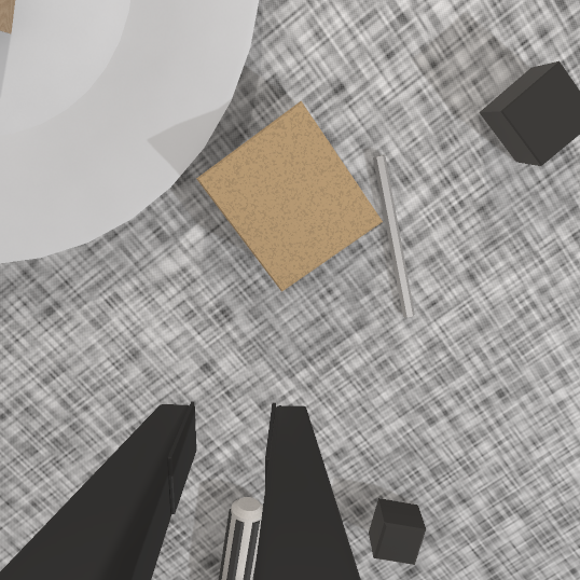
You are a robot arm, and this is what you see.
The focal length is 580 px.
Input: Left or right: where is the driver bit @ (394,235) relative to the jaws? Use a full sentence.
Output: Relative to my fingers, the driver bit @ (394,235) is on my right.
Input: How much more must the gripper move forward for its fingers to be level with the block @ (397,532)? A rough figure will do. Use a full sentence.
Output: The fingertips would draw level with the block @ (397,532) after a forward move of 15 centimetres.
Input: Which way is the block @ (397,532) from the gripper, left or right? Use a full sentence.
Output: Aligning the TCP with the block @ (397,532) requires a shift to the right.
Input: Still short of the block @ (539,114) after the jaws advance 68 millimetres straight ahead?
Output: yep
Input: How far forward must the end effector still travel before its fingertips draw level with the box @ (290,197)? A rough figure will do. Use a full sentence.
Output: Only counting the approach direction, the box @ (290,197) is forward of the fingertip plane by 14 centimetres.
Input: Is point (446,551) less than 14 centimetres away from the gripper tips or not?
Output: nope
